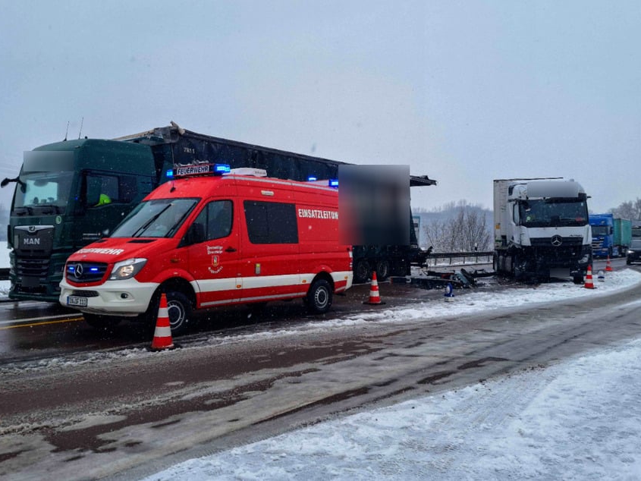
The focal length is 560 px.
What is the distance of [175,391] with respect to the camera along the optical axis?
5.36m

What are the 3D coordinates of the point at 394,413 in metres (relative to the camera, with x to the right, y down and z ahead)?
(0.62, 1.45, 4.66)

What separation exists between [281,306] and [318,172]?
222 inches

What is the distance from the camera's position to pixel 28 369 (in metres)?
6.24

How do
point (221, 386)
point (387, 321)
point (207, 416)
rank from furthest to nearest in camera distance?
point (387, 321) → point (221, 386) → point (207, 416)

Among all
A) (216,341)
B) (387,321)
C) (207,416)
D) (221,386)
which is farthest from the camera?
(387,321)

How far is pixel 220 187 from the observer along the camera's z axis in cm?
893

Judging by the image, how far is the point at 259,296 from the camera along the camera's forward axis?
9.45 metres

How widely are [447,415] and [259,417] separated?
157 cm

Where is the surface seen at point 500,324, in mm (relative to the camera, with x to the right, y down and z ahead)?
(3227, 1504, 9999)

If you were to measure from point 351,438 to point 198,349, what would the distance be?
153 inches

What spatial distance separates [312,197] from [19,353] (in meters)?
5.77

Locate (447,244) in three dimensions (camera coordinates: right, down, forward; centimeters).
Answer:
(1276, 42, 5606)

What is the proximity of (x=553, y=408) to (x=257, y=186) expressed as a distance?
20.5 feet

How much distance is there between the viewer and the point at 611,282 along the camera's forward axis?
66.7 ft

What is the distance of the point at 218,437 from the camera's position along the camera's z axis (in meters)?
4.12

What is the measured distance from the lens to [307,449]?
3.81 meters

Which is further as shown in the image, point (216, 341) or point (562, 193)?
point (562, 193)

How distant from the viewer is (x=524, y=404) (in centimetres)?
494

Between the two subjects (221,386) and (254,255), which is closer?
(221,386)

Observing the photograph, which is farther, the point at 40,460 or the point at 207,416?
the point at 207,416

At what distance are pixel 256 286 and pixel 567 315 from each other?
6.38 m

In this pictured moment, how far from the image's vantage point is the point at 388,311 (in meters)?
11.4
